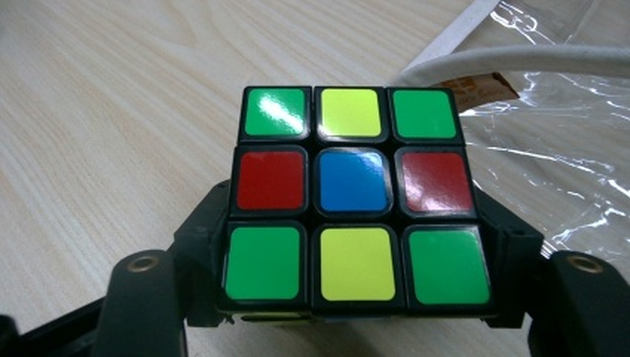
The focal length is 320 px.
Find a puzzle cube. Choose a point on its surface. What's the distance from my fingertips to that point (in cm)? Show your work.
Where the fingertips would meet: at (340, 197), depth ≈ 11.2 cm
Puzzle cube: at (355, 195), depth ≈ 6.3 cm
Forward = object depth − fingertip depth = 6.3 − 11.2 = -4.9 cm
Right of the fingertips ≈ -0.1 cm
Down from the fingertips ≈ -0.3 cm
Straight-line distance = √(forward² + right² + down²) = √((-4.9)² + (-0.1)² + (-0.3)²) = 4.9 cm
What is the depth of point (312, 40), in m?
0.17
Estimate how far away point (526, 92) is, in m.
0.15
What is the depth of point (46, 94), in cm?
15.8
